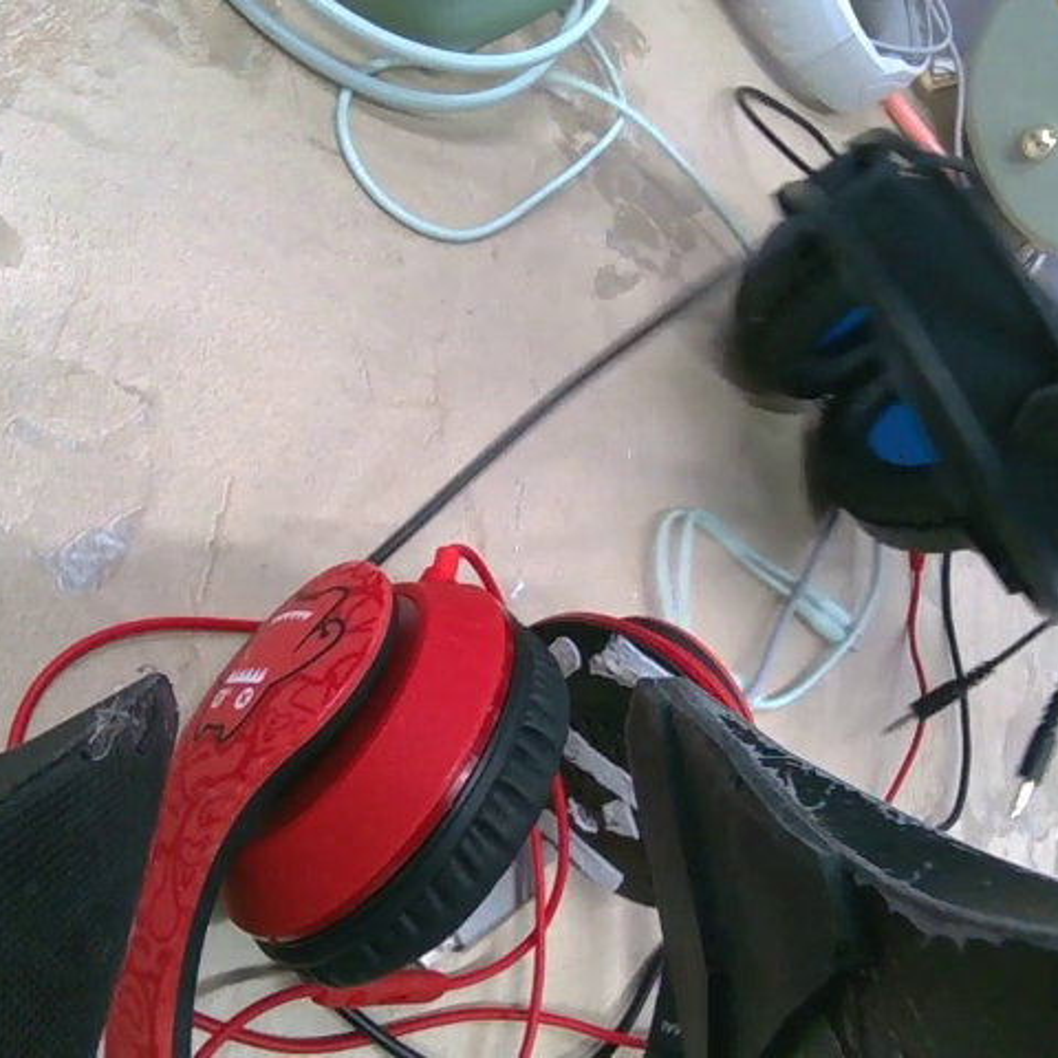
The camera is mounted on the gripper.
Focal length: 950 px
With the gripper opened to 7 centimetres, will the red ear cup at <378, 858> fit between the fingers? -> Yes
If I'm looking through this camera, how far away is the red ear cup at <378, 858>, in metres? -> 0.167
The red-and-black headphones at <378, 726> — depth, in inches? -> 6.8
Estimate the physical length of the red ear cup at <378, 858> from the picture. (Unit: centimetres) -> 7.7
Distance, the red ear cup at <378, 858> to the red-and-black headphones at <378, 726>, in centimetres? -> 2.3
